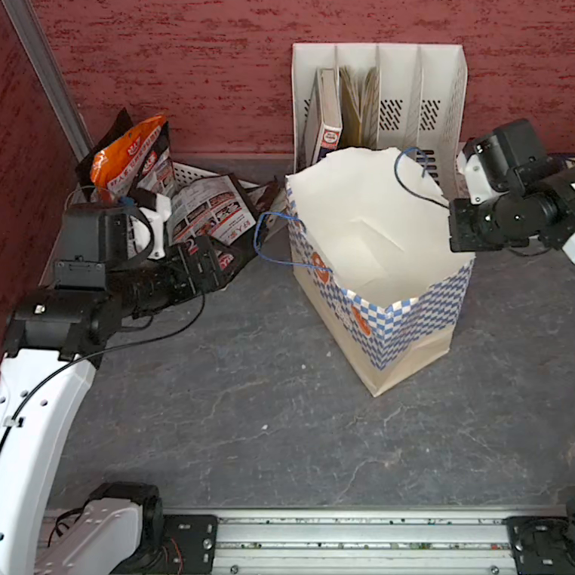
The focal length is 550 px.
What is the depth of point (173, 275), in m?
0.63
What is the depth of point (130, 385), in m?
0.90
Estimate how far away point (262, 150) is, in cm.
126.7
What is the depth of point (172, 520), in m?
0.77
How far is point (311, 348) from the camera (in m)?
0.95
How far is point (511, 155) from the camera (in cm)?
58.4
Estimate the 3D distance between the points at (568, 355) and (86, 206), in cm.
80.7
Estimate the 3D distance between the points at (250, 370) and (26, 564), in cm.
52.8
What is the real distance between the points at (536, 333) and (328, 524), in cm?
47.0
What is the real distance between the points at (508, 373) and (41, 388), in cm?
72.7
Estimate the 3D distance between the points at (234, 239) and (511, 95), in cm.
66.1
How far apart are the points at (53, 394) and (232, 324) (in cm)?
53.9
